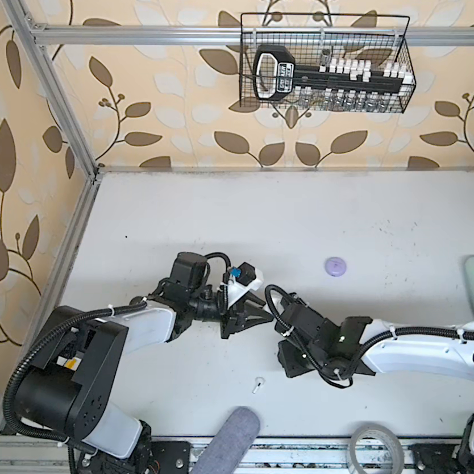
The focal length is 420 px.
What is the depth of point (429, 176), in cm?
122.1
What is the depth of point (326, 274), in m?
1.011
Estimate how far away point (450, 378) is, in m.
0.522
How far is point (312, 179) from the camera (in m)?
1.216
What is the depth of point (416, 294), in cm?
98.0
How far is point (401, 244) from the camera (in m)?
1.061
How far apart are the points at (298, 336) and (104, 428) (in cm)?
30.2
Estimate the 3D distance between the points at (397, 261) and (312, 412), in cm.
41.4
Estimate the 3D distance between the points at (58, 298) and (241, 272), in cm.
52.7
